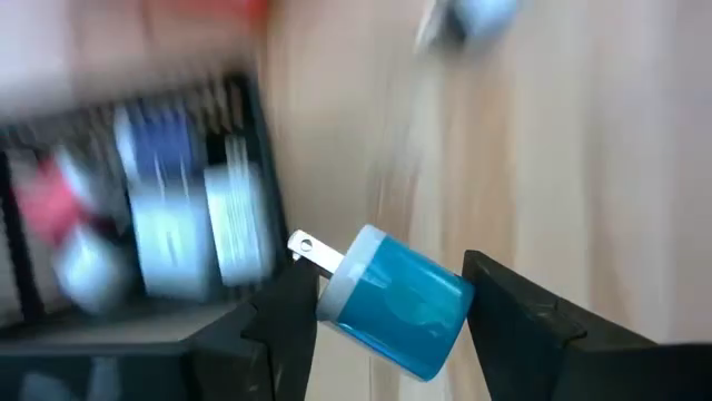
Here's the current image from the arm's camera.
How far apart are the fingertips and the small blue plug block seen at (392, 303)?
about 2.5 cm
